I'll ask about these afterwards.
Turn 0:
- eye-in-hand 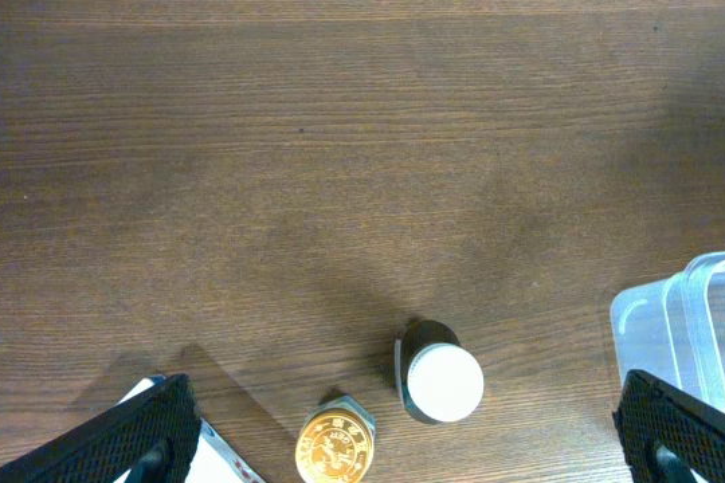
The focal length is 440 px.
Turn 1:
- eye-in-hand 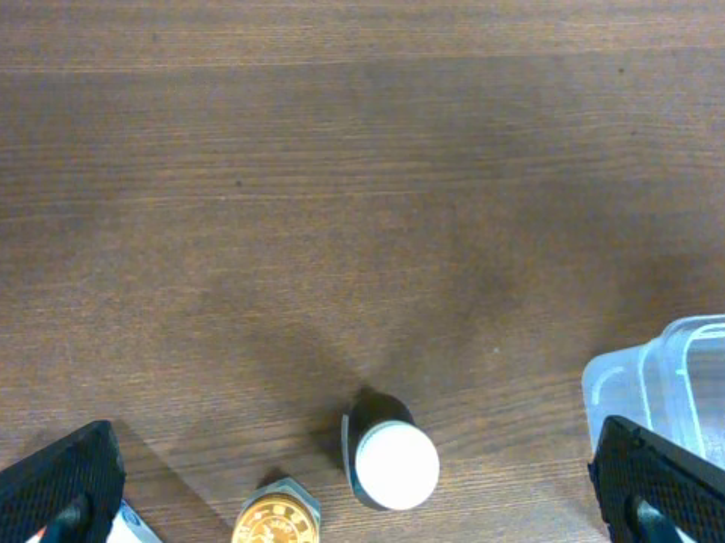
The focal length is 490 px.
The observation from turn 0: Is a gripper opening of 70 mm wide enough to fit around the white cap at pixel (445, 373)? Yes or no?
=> yes
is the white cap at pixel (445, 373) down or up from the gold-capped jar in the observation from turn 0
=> up
